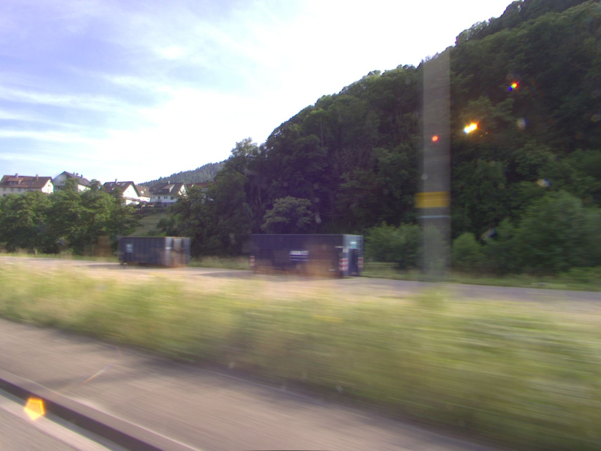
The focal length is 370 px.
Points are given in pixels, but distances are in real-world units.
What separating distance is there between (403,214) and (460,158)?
17.7 meters

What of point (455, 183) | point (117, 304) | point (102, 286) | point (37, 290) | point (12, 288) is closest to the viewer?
point (117, 304)

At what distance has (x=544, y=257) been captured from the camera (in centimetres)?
2604

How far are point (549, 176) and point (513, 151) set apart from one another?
1232cm

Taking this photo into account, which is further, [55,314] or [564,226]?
[564,226]

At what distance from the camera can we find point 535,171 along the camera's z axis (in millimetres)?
72647

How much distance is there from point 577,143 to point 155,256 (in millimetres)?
77508

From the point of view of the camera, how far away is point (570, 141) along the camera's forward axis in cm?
6976

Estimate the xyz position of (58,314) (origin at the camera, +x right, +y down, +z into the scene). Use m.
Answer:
(-4.04, 1.42, 5.98)

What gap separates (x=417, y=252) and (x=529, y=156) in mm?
46502

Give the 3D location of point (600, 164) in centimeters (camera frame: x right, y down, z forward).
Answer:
(4482, -868, 5711)

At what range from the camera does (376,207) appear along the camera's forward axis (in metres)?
76.7

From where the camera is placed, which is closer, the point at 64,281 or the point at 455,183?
the point at 64,281

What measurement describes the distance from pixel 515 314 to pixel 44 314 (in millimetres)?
12163

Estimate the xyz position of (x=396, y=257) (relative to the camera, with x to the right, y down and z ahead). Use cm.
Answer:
(870, 276, 3368)

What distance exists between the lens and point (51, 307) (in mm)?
6187

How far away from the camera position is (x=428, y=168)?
7484 centimetres

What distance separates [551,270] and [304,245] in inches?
676

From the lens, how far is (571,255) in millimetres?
30651

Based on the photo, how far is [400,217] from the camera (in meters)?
77.6

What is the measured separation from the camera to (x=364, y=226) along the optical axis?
78.2 meters

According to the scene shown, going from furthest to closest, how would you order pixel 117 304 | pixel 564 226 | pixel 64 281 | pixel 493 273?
pixel 493 273 → pixel 564 226 → pixel 64 281 → pixel 117 304

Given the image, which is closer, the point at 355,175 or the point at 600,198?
the point at 600,198
